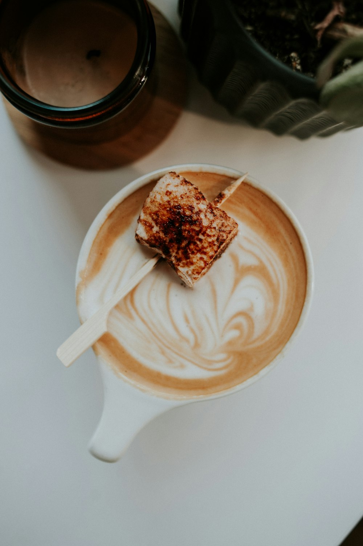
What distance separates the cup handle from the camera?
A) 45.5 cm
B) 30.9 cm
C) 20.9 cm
C
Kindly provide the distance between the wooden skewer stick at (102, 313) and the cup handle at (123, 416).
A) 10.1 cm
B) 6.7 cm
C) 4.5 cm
C
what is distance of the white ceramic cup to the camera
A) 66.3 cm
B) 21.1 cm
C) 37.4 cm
B
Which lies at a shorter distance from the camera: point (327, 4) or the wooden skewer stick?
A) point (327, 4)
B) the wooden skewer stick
A
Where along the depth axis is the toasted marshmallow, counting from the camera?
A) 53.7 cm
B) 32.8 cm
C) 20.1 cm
C
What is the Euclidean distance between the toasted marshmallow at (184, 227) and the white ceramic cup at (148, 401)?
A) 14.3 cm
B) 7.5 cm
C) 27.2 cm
B
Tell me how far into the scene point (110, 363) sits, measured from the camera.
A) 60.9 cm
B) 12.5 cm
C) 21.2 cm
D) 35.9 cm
C
